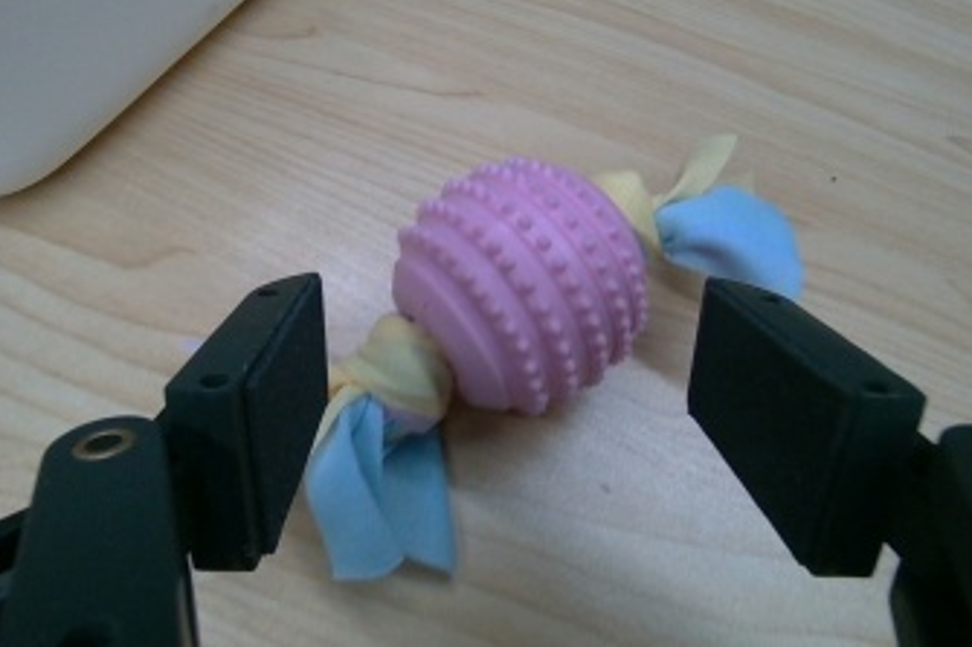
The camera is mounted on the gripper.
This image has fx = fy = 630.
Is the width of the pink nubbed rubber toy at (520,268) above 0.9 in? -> Yes
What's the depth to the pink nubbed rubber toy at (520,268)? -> Around 121 mm
